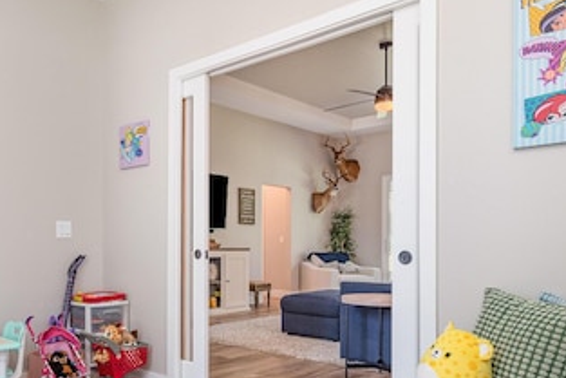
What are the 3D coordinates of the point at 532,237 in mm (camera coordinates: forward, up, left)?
(2207, -196, -939)

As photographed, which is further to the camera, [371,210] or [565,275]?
[371,210]

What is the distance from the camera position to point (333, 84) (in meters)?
7.06

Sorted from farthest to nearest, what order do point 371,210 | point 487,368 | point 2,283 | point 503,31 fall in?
point 371,210, point 2,283, point 503,31, point 487,368

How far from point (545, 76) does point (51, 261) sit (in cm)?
318

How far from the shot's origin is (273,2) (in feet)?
10.2

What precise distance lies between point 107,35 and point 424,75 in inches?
105

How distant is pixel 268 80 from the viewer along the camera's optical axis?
6.78m

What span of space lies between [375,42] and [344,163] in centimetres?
407

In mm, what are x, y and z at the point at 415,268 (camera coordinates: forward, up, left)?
(2474, -363, -572)

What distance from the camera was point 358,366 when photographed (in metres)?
4.48

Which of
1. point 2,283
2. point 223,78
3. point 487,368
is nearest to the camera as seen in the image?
point 487,368

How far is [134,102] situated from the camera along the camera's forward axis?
12.7 feet

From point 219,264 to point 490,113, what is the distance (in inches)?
219

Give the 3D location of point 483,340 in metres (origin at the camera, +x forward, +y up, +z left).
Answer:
(1.95, -0.54, -0.68)

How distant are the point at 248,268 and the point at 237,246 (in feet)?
1.25

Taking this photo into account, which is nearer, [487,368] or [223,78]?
[487,368]

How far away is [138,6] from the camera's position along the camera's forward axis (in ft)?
12.8

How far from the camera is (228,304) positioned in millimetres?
7467

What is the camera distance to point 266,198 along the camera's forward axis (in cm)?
925

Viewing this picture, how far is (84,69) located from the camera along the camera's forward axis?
3.99 meters

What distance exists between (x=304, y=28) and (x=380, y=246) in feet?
23.2

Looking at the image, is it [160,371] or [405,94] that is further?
[160,371]
